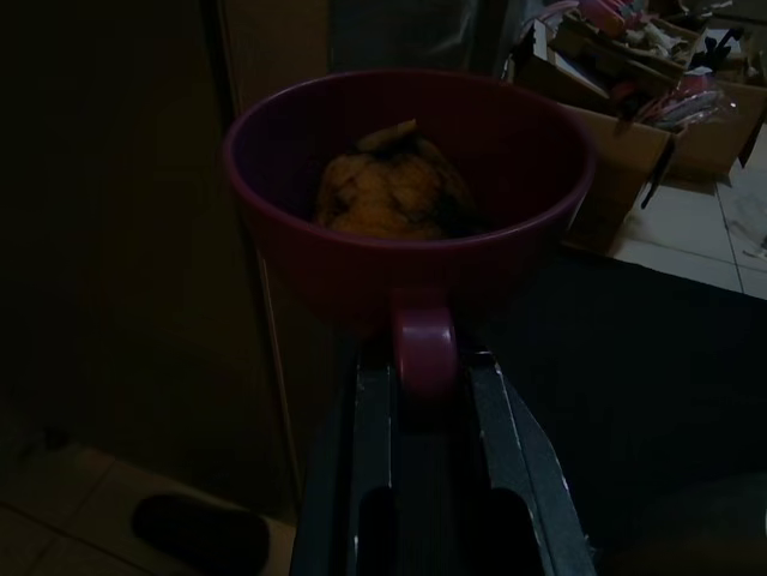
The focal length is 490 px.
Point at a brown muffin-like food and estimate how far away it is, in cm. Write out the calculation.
Pixel: (391, 186)
Opposite edges: (321, 180), (463, 180)
Apparent size = 463 - 321 = 142 px
Physical size ≈ 4.4 cm
Distance = focal length * physical size / apparent size = 490 * 4.4 / 142 = 15.2 cm
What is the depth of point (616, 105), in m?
1.06
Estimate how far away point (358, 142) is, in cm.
15.4
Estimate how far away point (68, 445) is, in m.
0.87
